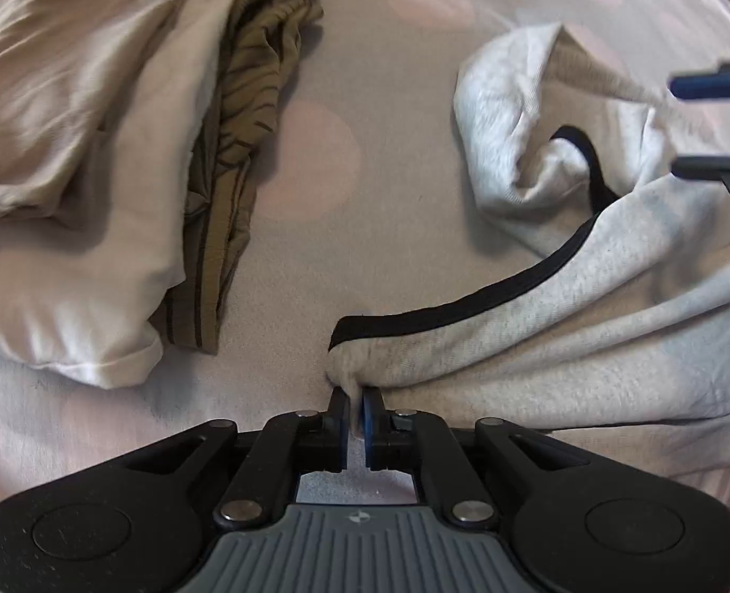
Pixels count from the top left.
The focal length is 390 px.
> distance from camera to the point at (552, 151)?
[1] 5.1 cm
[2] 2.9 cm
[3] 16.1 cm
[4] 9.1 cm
[3] 16.1 cm
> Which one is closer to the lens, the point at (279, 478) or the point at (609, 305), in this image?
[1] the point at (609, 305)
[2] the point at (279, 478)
[2] the point at (279, 478)
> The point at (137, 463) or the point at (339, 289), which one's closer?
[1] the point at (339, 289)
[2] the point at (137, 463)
[2] the point at (137, 463)
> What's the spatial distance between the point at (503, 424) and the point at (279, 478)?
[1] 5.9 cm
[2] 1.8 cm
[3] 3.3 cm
[1] 5.9 cm
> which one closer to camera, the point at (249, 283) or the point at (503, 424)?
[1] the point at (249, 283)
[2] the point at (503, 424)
[2] the point at (503, 424)
